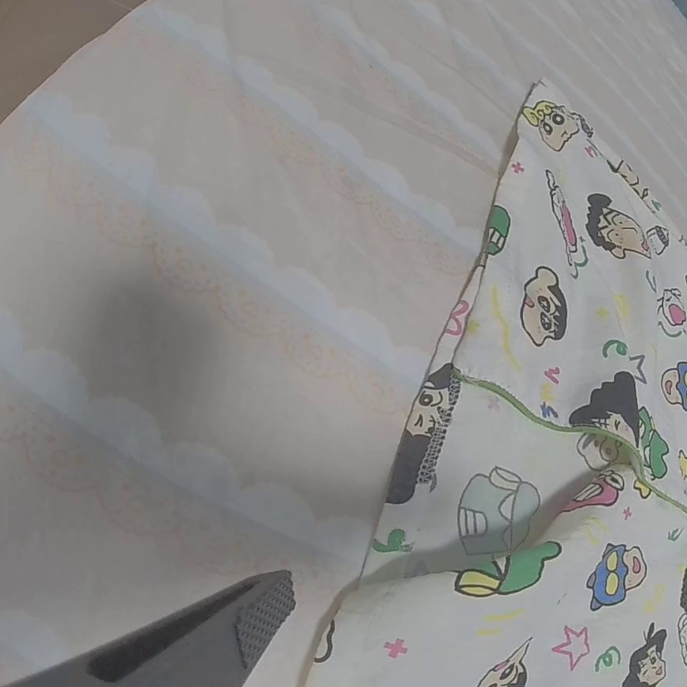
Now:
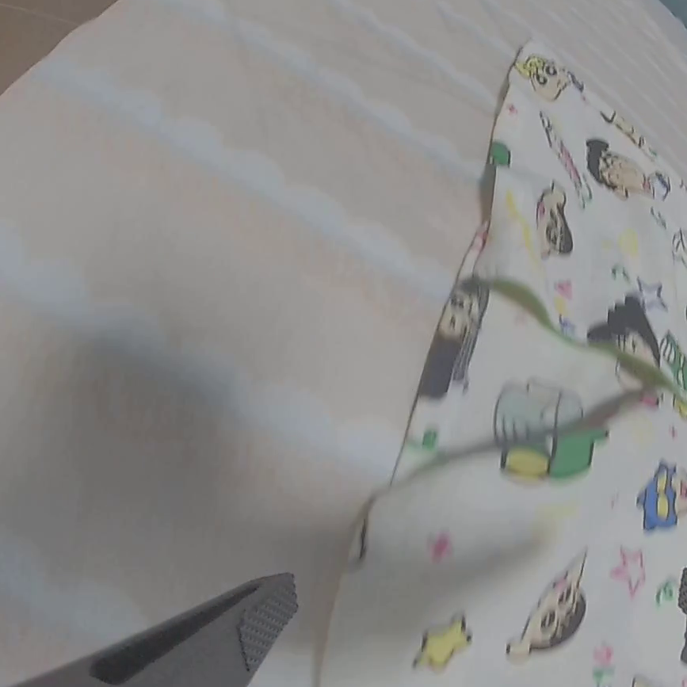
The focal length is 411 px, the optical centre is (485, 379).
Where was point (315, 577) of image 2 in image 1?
[289, 665]
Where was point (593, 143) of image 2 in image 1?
[595, 198]
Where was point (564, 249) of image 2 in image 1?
[557, 335]
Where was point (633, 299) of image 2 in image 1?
[622, 377]
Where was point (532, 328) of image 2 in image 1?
[504, 412]
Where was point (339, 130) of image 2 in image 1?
[329, 198]
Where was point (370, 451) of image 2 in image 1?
[343, 549]
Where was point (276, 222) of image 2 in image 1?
[256, 313]
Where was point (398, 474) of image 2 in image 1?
[366, 571]
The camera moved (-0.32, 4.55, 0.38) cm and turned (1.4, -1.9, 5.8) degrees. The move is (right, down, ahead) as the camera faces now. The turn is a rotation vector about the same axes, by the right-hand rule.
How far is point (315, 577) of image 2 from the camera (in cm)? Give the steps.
In image 1: (289, 665)
Lens distortion: too large to triangulate
Estimated depth ≈ 11.2 cm
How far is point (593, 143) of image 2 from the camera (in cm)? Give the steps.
In image 1: (595, 198)
Lens distortion: too large to triangulate
Estimated depth ≈ 27.8 cm
